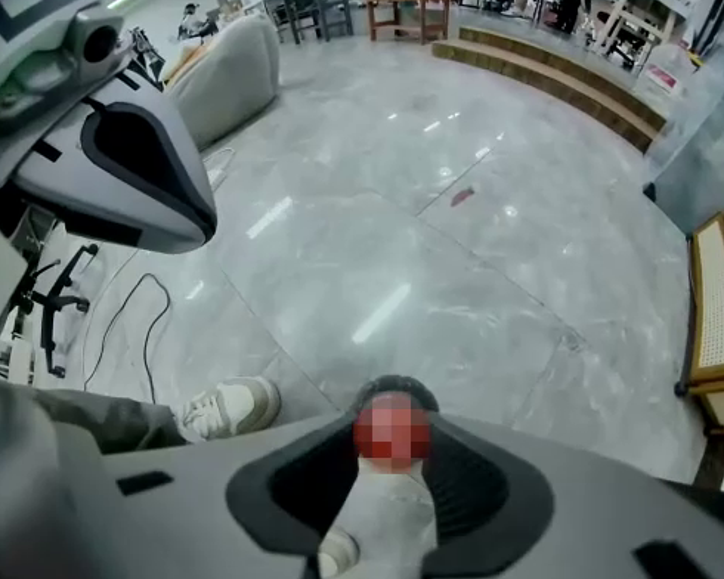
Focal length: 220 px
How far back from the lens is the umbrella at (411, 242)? not in the image
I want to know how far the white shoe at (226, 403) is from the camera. 33.8 cm
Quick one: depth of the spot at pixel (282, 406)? 39.1 cm
